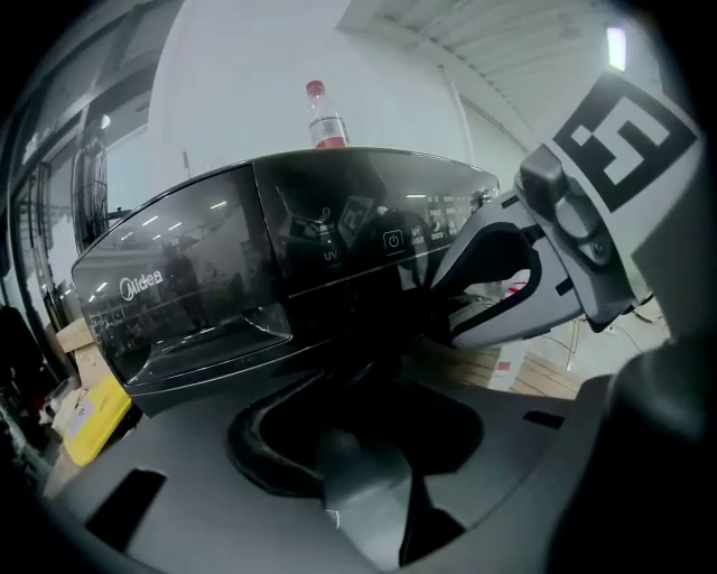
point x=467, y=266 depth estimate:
13.2 cm.
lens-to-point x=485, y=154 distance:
141.1 cm.
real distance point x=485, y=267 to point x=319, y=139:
29.3 cm.
